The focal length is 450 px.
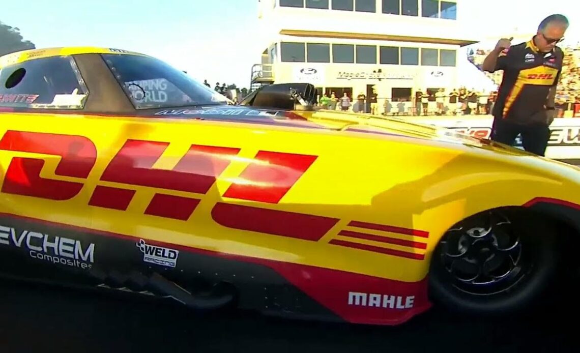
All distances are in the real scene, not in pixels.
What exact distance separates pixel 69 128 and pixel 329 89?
27194 millimetres

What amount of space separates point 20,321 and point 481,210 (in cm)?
212

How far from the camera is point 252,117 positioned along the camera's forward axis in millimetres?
2168

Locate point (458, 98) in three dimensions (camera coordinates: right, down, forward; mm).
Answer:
(6051, -2792, 16188)

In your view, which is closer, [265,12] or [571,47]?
[571,47]

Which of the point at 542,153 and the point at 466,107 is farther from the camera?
the point at 466,107

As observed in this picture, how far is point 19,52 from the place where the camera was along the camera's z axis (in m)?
2.63

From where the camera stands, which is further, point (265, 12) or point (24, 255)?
point (265, 12)

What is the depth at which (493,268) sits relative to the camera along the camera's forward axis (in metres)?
1.98

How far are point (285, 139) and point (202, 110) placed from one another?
26.7 inches

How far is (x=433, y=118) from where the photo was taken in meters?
11.0

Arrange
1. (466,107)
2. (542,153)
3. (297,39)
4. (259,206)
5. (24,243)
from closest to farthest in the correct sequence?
(259,206)
(24,243)
(542,153)
(466,107)
(297,39)

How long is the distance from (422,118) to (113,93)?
1131 centimetres

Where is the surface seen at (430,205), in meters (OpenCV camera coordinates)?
(0.54, 0.11, 1.73)

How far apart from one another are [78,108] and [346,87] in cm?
2798

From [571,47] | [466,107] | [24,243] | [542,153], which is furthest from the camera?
[571,47]

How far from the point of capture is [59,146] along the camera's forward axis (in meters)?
2.09

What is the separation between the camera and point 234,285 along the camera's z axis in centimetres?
192

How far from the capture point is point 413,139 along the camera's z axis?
193 cm

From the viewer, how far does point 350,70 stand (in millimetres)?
29438

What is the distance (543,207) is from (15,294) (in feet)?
8.33

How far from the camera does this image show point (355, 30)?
97.8 ft

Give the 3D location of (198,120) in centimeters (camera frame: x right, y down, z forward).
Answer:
(-42, -26, 206)
